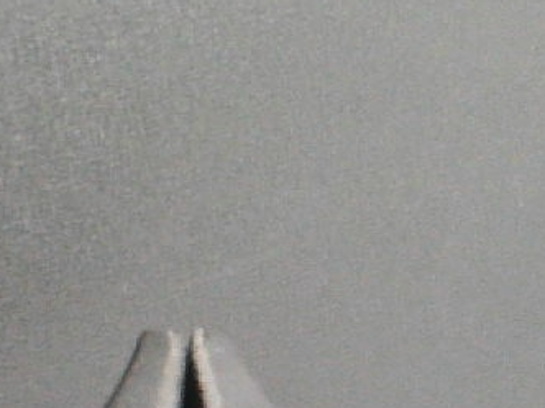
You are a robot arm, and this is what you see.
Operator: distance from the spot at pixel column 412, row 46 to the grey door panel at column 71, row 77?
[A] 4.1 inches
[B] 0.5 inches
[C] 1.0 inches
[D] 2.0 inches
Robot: [A] 4.1 inches
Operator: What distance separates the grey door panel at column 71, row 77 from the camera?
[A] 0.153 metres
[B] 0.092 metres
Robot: [A] 0.153 metres
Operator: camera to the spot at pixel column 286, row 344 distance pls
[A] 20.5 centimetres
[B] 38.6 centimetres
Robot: [A] 20.5 centimetres
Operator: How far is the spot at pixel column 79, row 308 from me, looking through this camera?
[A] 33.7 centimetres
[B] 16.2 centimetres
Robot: [B] 16.2 centimetres
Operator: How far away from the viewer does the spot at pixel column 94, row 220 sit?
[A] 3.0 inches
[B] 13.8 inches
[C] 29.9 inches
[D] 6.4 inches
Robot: [D] 6.4 inches
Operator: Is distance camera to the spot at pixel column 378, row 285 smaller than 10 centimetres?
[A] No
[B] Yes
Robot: [A] No
